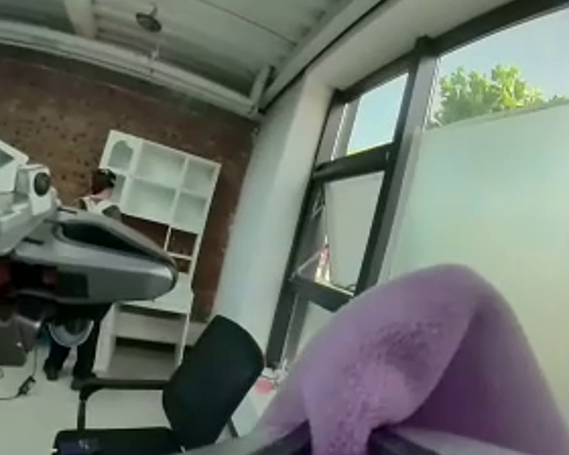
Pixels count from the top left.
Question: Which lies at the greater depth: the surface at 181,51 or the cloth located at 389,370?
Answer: The surface at 181,51 is the farther one.

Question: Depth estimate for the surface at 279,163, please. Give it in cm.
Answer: Approximately 224.8 centimetres.

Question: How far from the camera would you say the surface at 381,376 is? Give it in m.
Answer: 0.091 metres from the camera.

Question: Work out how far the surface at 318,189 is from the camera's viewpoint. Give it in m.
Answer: Roughly 2.260 metres.

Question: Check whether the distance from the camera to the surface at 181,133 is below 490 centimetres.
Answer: Yes

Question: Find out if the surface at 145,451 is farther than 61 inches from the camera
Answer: No

